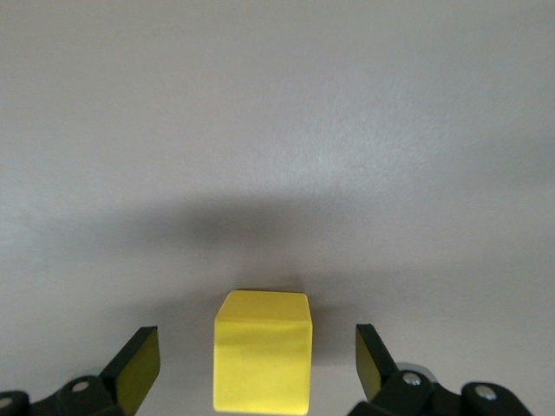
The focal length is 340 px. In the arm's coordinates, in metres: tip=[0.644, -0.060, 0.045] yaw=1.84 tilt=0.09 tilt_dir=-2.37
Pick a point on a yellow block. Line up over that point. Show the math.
Yellow block: at (261, 350)
Where the gripper would land: (257, 331)
Error right in the image ~ 0.003 m
Error up in the image ~ -0.009 m
Image right, in the arm's axes = (cos(yaw), sin(yaw)) = (cos(1.84), sin(1.84)) = (-0.266, 0.964)
Image up, in the arm's axes = (-sin(yaw), cos(yaw)) = (-0.964, -0.266)
Move = error right * image right + error up * image up = 0.003 * (-0.266, 0.964) + (-0.009) * (-0.964, -0.266) = (0.008, 0.005) m
Target = tip + move = (0.644, -0.060) + (0.008, 0.005) = (0.652, -0.055) m
Length of the move = sqrt(0.008**2 + 0.005**2) = 0.009 m
Already lined up (within 0.02 m)? 0.009 < 0.02, so yes
